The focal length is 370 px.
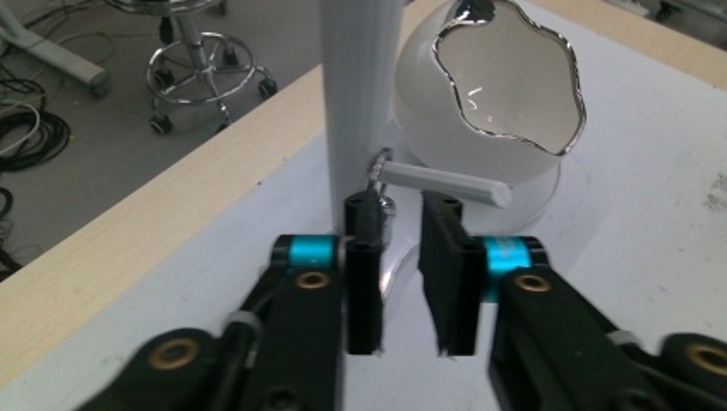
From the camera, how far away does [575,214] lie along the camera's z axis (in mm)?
292

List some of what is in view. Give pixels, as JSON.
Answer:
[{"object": "small key ring", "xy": [379, 184]}]

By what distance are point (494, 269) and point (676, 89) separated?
0.439 metres

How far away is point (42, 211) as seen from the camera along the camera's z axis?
3.226ft

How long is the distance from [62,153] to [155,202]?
107.2 cm

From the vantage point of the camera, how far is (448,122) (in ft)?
0.707

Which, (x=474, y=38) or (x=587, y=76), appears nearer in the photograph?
(x=474, y=38)

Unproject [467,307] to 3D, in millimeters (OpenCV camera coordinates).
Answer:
(22, 22, 79)

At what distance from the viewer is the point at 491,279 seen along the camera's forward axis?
0.078m

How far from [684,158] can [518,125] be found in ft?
0.566

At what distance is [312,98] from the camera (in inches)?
14.35

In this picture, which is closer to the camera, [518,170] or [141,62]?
[518,170]

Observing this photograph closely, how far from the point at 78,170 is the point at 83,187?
66mm

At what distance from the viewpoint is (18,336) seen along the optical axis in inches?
9.22

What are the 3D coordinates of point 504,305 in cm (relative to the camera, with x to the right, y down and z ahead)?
(2.7, 1.9, 7.0)

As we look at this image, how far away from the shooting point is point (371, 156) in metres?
0.123

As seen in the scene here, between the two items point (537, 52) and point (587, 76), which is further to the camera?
point (587, 76)

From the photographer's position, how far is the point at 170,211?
0.952 feet
